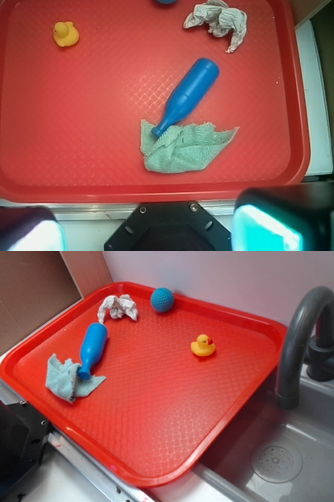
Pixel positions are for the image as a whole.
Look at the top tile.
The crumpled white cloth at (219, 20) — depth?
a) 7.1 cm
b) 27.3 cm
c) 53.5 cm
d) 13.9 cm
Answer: b) 27.3 cm
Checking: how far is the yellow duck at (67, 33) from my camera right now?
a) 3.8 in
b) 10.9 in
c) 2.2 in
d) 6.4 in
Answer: b) 10.9 in
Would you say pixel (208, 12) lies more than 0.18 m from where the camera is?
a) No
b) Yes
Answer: b) Yes
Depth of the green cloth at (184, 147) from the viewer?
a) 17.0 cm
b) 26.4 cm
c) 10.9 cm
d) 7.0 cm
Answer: b) 26.4 cm
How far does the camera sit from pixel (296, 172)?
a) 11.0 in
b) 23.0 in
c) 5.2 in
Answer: a) 11.0 in
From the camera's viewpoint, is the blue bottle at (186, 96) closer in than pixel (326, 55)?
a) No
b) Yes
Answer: b) Yes
